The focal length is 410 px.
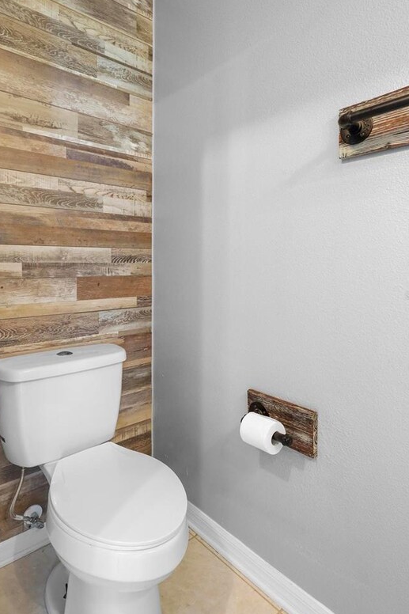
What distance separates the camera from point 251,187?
4.59ft

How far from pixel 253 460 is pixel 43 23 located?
1770 mm

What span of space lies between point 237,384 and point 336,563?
610 millimetres

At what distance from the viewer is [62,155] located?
1.56 m

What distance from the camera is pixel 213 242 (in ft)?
5.15

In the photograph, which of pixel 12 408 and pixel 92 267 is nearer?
pixel 12 408

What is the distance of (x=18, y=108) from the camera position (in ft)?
4.71

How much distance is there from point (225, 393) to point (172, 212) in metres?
0.79

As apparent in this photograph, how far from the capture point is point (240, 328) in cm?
148

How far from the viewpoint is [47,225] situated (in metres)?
1.55

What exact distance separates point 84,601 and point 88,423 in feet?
1.71

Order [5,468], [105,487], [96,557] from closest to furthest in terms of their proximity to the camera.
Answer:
[96,557] < [105,487] < [5,468]

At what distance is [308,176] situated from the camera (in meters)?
1.22

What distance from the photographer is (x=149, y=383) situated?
1.95 m

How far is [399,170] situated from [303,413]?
28.9 inches

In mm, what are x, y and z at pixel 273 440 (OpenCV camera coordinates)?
(220, 425, 1328)

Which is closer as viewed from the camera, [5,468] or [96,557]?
[96,557]

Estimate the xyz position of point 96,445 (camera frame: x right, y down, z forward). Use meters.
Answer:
(-0.40, 0.51, 1.53)

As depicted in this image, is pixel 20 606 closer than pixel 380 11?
No

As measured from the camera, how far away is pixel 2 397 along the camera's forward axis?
1.36 m

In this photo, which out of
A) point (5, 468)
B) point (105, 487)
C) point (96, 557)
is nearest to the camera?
point (96, 557)

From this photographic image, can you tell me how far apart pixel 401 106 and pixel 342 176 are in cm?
22

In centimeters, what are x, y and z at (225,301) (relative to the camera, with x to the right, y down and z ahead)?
(8, -2, 153)
